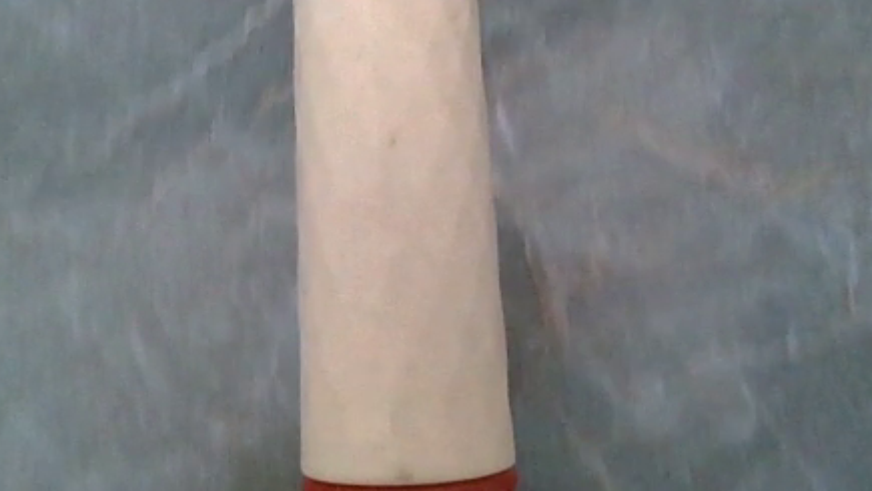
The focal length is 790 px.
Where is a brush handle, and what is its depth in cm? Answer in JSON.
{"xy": [405, 407], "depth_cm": 7.8}
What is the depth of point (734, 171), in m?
0.105
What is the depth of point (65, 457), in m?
0.106
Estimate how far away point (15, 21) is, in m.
0.109
